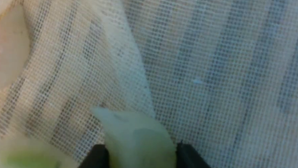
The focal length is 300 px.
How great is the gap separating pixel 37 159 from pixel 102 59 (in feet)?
0.156

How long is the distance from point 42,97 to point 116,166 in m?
0.041

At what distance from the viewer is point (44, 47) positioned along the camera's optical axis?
0.127 metres

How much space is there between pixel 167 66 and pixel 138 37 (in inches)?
0.65

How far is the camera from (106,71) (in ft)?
0.395

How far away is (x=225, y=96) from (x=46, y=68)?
72 millimetres

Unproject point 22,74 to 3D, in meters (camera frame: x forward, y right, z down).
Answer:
(0.124, -0.053, -0.004)

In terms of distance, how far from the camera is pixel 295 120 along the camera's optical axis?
0.355ft

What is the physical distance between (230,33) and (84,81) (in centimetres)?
5.9

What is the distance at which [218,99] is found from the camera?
0.112 m

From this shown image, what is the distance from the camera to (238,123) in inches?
4.36

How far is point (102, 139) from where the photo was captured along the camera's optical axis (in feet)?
0.381

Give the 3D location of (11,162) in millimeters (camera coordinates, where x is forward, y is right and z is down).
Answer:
(122, -56, 32)

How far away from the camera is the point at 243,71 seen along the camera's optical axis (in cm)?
11.2

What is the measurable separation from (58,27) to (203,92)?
6.6 cm

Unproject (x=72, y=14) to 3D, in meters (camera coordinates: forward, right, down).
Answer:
(0.127, -0.032, -0.029)

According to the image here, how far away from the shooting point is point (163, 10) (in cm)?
11.9

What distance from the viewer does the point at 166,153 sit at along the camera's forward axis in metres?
0.114
